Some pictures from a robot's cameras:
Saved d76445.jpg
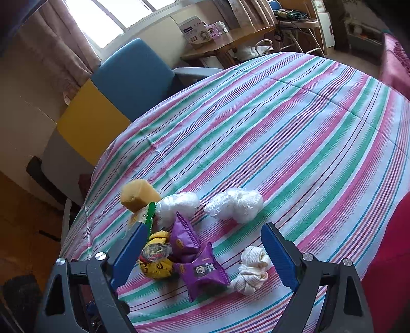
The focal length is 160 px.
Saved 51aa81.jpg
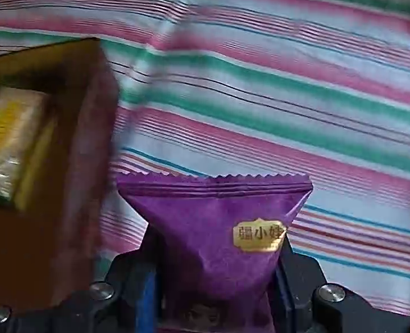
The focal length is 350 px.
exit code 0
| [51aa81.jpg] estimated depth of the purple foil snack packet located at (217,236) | 9.6 centimeters |
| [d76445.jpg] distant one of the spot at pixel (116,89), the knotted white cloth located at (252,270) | the spot at pixel (116,89) |
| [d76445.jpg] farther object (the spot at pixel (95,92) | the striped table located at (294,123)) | the spot at pixel (95,92) |
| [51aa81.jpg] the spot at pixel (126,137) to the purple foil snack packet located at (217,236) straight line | 17.4 centimeters |
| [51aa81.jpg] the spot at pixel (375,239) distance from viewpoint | 20.0 centimeters |
